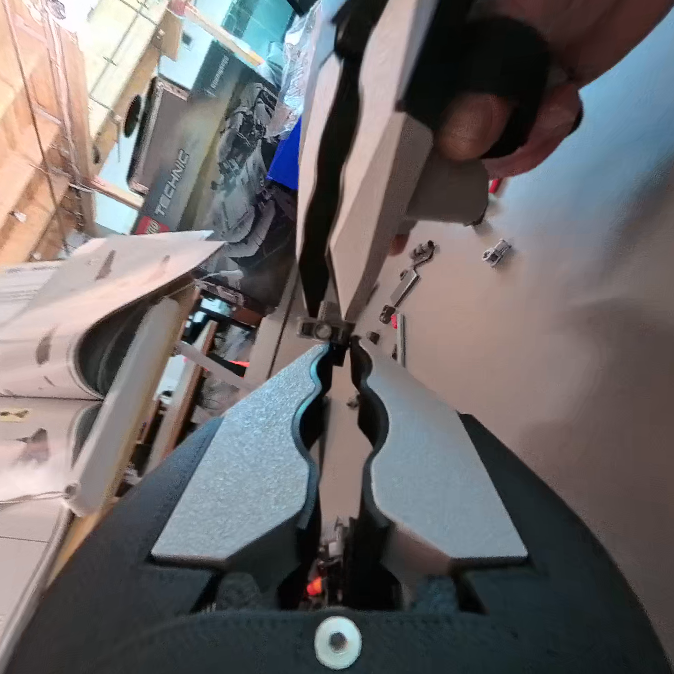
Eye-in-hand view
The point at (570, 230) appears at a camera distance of 202 mm.
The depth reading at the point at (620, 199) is 186 mm.
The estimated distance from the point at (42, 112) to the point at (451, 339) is 7017 mm.
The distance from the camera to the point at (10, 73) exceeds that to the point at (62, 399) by 4157 mm.
